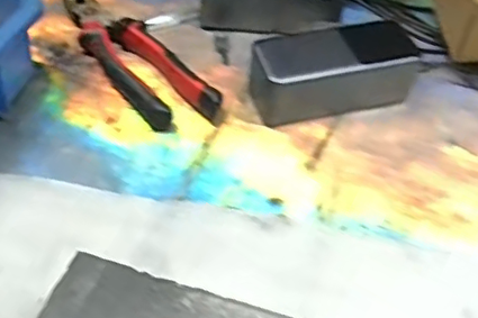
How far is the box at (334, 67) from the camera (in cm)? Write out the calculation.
Endpoints: (248, 86), (420, 55)
Real size ≈ 14.1 cm
Size in the image = sqrt((420 - 248)^2 + (86 - 55)^2) = 175 px
Focal length ≈ 650 px
Depth = focal length * real size / size in the image = 650 * 14.1 / 175 = 52.4 cm
